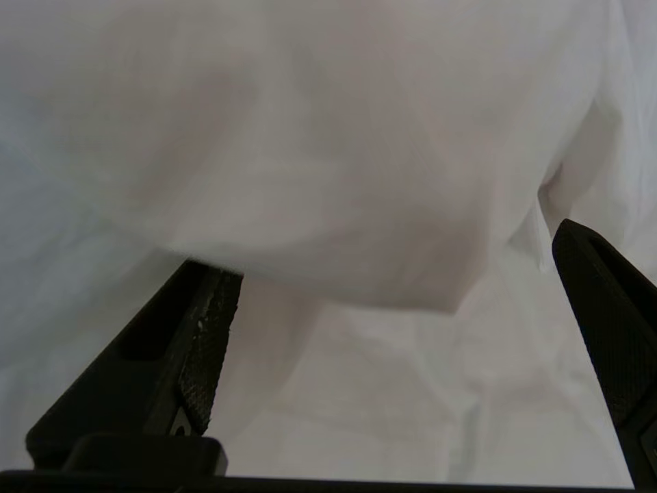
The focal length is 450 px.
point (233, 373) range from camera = 20.2 centimeters
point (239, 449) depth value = 20.0 centimeters
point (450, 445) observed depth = 24.3 centimeters
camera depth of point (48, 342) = 14.7 centimeters
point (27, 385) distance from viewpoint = 14.3 centimeters
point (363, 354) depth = 23.7 centimeters
